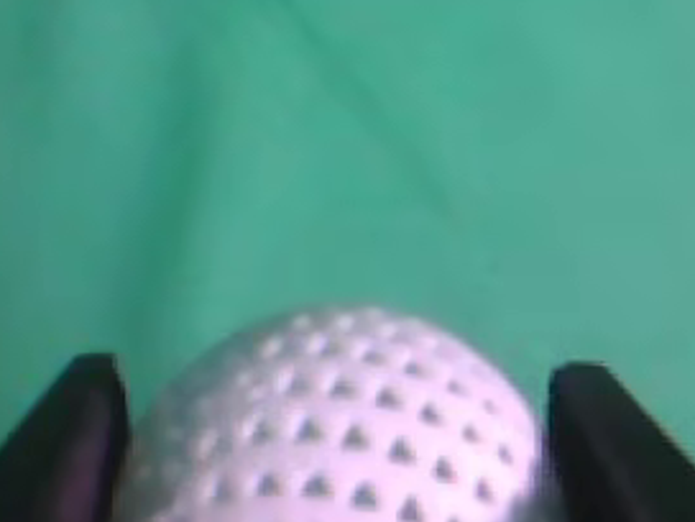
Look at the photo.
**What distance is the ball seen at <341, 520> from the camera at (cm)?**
Its depth is about 9.5 cm.

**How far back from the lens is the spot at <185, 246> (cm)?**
27.1 cm from the camera.

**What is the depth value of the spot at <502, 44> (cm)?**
It's about 27.5 cm away.

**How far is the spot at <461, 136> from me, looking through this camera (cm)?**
27.1 cm or so.

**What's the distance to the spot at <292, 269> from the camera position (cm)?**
Depth: 26.8 cm.

